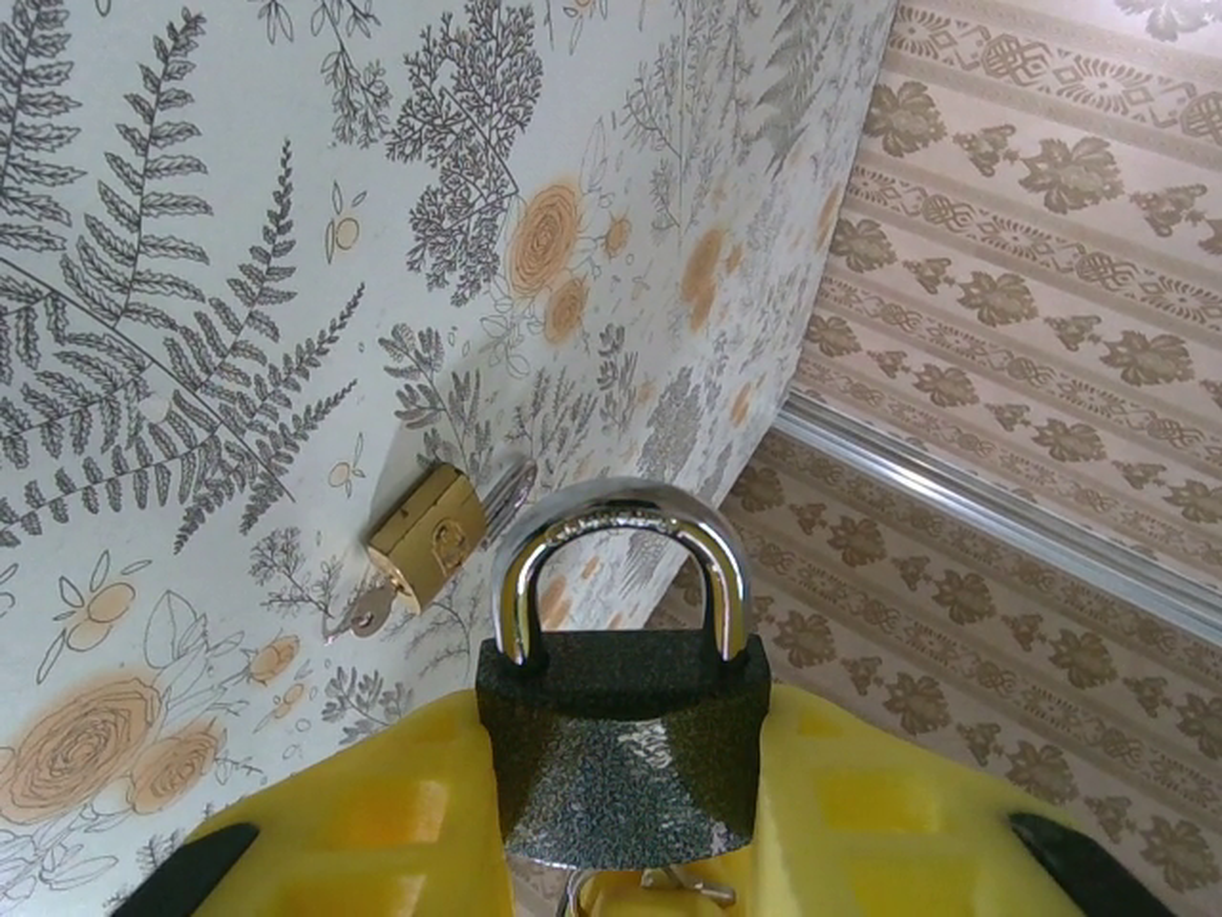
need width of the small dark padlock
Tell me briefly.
I'd put it at 3.3 centimeters.
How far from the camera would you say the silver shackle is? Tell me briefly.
7.9 centimeters, roughly.
